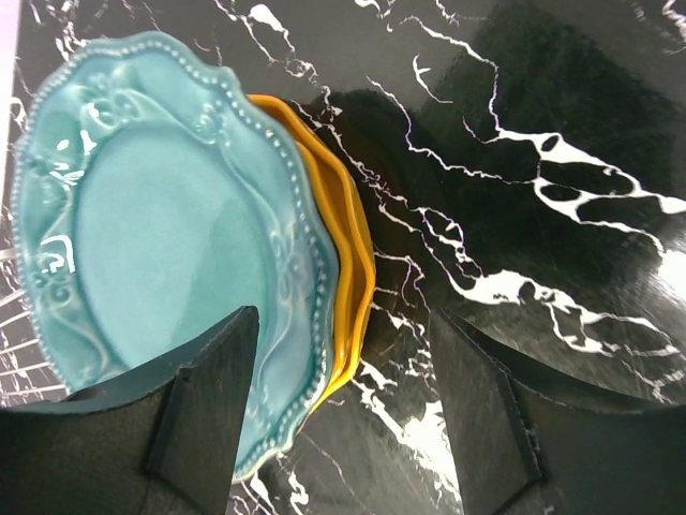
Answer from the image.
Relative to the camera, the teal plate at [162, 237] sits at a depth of 0.200 metres.
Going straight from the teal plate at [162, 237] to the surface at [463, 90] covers 0.153 metres.
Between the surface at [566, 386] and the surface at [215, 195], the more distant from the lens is the surface at [215, 195].
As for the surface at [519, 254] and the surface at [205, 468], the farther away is the surface at [519, 254].
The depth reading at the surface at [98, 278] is 0.228 metres.
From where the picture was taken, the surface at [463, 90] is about 0.179 metres away.
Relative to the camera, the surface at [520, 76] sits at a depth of 0.166 metres.
